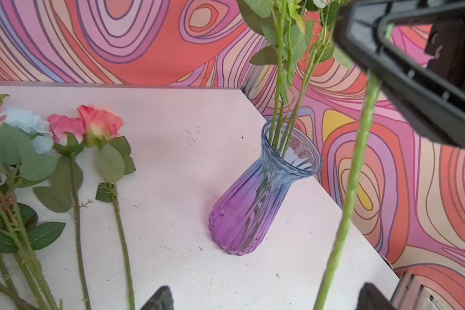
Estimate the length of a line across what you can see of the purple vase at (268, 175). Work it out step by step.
Physical size ≈ 22.4 cm
Endpoints: (215, 241), (303, 133)
Size in pixels = √((303 - 215)² + (241 - 133)²) = 139 px
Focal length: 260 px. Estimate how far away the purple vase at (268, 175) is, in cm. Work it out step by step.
Depth = focal length × physical size / size in pixels = 260 × 22.4 / 139 = 41.9 cm
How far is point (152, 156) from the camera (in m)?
0.526
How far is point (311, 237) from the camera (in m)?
0.598
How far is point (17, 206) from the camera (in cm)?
32.3
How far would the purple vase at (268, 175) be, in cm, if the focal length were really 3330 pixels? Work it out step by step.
Depth = focal length × physical size / size in pixels = 3330 × 22.4 / 139 = 536.6 cm
